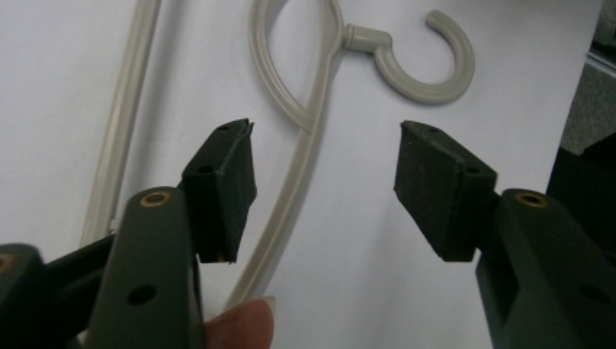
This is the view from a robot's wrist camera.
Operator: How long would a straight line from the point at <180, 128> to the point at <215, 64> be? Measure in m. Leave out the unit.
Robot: 0.042
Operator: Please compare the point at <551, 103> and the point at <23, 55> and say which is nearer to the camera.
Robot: point at <23, 55>
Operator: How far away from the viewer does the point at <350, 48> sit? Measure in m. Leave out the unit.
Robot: 0.185
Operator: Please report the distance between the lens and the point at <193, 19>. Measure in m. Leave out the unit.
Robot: 0.180
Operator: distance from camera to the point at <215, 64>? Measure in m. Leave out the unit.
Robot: 0.174
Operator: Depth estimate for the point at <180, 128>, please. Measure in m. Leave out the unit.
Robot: 0.162
